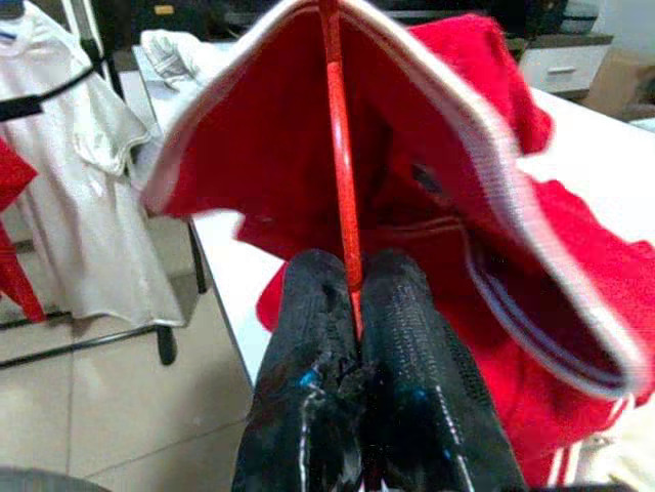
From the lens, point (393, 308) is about 6.7 cm away.
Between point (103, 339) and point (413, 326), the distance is 120.3 cm.
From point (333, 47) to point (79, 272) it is 112.3 cm.
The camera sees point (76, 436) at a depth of 88.5 cm.
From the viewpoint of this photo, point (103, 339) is 107.0 cm away.
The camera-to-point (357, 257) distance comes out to 8.4 cm.
